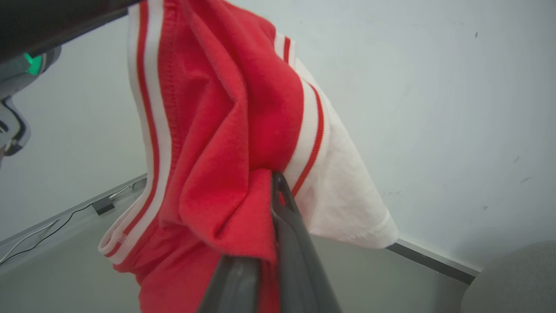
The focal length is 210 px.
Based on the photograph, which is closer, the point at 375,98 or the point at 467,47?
the point at 467,47

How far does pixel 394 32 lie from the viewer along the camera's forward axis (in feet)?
1.37

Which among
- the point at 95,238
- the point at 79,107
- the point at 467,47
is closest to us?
the point at 467,47

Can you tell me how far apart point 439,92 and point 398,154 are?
158mm

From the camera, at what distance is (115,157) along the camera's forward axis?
0.72 m

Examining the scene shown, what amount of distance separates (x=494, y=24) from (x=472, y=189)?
32.1cm

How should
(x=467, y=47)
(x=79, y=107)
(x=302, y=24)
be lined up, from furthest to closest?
(x=79, y=107) → (x=302, y=24) → (x=467, y=47)

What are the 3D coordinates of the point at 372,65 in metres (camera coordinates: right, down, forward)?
(0.212, -0.242, 0.467)

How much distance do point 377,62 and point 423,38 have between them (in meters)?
0.09

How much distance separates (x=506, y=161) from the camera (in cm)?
39.6

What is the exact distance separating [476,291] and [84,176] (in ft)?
3.65

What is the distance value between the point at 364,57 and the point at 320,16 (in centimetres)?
14.4

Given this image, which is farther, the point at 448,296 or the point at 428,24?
the point at 448,296

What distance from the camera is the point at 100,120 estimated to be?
25.68 inches

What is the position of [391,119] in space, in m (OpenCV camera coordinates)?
(0.266, -0.127, 0.493)

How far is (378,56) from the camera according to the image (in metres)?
0.45

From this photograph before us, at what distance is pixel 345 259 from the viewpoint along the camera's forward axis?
0.64m

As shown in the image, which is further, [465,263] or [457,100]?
[465,263]

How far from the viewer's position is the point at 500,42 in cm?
33.2

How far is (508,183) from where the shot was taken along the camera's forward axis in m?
0.41

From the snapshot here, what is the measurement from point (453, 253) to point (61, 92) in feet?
3.87

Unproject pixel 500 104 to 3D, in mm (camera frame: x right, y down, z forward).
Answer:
(412, -126, 368)

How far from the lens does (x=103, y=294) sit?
54.6 cm
